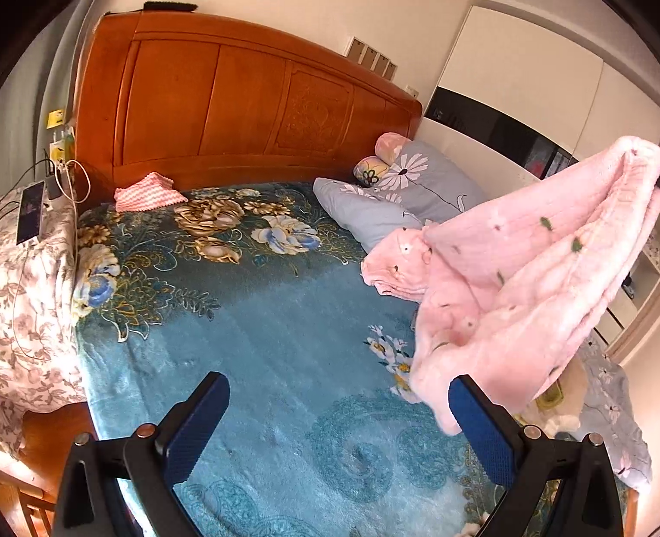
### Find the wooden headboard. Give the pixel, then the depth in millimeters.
246,100, 739 mm

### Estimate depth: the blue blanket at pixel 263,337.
439 mm

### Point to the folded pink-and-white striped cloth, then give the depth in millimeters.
147,192, 627 mm

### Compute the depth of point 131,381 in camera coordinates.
278 mm

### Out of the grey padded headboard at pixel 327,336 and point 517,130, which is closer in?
Not in frame

